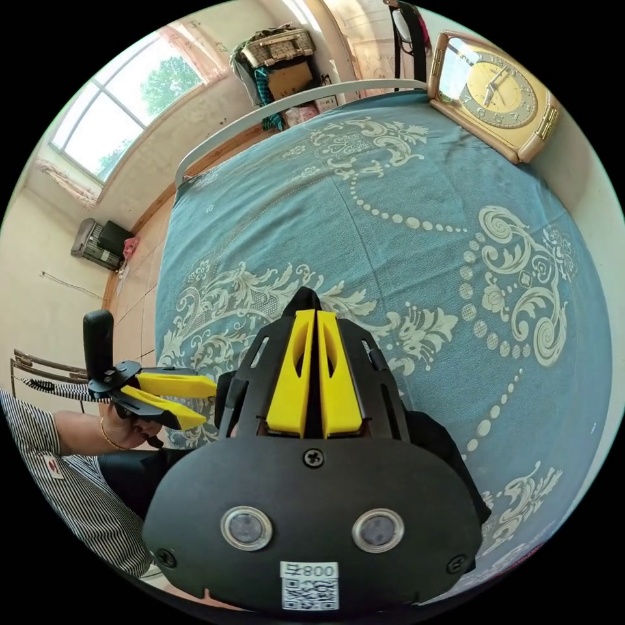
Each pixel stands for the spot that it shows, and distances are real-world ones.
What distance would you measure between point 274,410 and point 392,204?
23.8 centimetres

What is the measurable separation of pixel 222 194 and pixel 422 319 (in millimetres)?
399

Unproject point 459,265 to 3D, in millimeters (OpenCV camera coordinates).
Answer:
(152, -55, 147)

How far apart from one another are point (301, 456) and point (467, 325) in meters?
0.178

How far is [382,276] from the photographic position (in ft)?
0.558

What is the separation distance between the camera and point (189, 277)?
25.5 centimetres

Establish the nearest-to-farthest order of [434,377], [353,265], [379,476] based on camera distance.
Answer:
[379,476] < [434,377] < [353,265]

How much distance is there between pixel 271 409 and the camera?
0.206 feet

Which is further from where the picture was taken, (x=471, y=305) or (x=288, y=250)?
(x=288, y=250)

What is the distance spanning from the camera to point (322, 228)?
7.95 inches

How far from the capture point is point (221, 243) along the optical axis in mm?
248

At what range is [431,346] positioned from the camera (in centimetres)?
14.3

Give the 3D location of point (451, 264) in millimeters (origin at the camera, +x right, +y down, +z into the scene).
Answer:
(142, -56, 150)

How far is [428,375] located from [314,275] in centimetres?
15.0

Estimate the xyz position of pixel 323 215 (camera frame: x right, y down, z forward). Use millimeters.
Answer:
(13, -129, 206)

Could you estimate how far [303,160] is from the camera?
0.245m

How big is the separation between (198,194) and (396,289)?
470 millimetres

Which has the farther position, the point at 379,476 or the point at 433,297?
the point at 433,297

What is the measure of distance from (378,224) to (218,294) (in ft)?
0.719

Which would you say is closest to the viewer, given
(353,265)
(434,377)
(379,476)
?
(379,476)

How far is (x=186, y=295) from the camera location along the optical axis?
0.247 meters

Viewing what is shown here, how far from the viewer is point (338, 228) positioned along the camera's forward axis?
0.642ft

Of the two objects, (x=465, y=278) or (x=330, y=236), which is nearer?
(x=465, y=278)
